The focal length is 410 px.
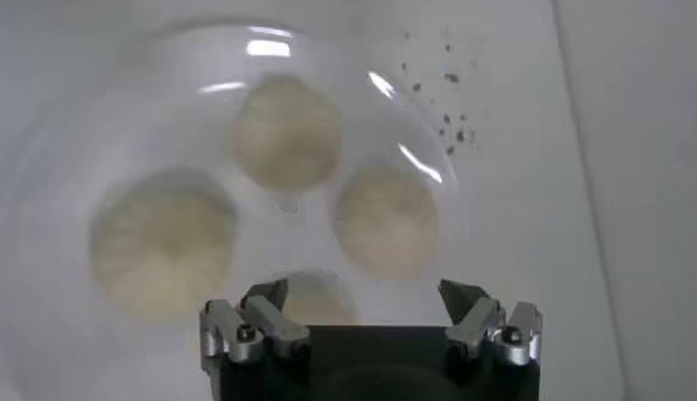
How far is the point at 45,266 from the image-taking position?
23.4 cm

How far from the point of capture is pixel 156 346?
10.23 inches

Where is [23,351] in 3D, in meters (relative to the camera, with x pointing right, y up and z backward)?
(-0.184, -0.085, -0.228)

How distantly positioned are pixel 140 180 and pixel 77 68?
89mm

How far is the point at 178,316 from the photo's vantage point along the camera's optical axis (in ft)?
0.875

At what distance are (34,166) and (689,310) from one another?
0.512 m

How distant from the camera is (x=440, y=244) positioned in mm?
345

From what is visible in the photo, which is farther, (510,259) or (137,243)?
(510,259)

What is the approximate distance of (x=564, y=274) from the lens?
40.7 centimetres

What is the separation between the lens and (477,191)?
0.378m

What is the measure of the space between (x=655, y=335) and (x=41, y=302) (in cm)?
49.9

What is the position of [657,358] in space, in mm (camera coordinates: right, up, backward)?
(294, -151, -387)

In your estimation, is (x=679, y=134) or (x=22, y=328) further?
(x=679, y=134)

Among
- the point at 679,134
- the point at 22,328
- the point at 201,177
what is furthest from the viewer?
the point at 679,134

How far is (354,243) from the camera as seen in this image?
0.321m

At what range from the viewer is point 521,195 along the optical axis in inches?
15.69

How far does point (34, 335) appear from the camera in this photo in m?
0.228

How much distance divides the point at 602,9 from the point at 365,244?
337 mm

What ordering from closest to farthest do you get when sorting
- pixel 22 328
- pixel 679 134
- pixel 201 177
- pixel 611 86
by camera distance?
1. pixel 22 328
2. pixel 201 177
3. pixel 679 134
4. pixel 611 86

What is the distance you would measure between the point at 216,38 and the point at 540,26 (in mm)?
347

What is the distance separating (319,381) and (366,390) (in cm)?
1.6

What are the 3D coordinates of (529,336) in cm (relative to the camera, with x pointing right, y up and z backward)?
(6.7, -5.1, -15.1)
